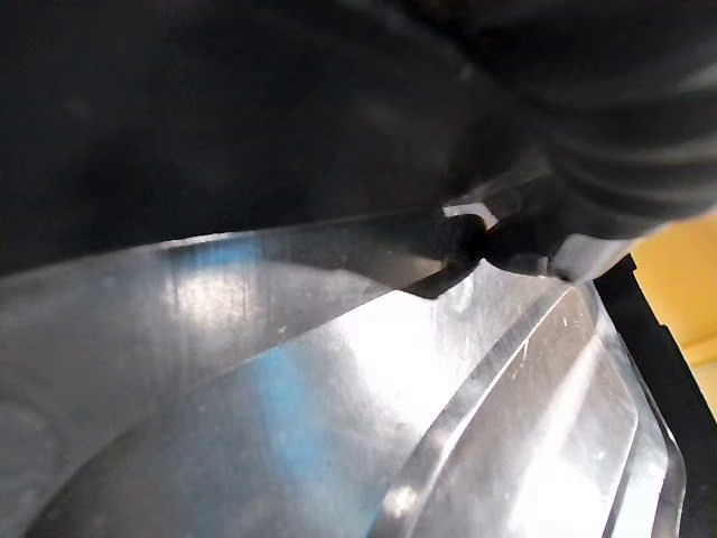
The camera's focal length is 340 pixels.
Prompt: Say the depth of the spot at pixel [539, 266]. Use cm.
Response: Depth: 8.2cm.

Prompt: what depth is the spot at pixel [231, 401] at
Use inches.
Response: I'd say 2.4in.

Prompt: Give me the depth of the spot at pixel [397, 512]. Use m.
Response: 0.075m or so.

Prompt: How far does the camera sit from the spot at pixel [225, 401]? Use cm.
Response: That's 6.0cm.

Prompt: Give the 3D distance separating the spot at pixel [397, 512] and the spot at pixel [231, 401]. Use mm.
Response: My estimate is 45mm.

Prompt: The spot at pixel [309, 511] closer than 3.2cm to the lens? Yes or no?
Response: No.

